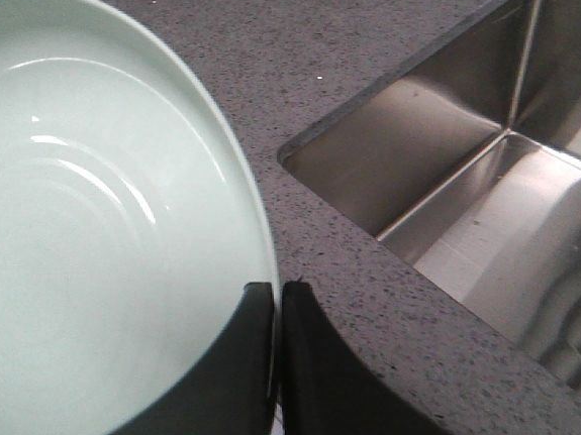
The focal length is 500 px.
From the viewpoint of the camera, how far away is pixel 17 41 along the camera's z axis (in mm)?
166

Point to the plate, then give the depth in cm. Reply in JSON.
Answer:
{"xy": [77, 230], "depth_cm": 15.7}

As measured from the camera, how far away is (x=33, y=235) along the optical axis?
159mm

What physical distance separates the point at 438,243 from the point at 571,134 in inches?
8.24

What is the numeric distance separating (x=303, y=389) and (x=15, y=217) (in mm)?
128

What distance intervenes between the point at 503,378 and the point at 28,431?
190 mm

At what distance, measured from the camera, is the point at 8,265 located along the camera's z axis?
0.159 meters

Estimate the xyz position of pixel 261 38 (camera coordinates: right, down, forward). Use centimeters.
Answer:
(-2.9, -17.5, 47.8)

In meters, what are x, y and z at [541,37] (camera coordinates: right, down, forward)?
(0.257, -0.185, 0.512)

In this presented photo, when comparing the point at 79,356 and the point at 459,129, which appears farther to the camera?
the point at 459,129

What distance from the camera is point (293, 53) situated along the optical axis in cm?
45.0

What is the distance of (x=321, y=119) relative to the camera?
0.388 meters

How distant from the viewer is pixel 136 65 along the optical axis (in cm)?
16.1

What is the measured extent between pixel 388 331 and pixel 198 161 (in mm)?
144

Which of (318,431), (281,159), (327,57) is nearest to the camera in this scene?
(318,431)

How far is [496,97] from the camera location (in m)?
0.554

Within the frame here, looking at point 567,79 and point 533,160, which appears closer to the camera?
point 567,79

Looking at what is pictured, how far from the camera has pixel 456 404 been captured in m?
0.225
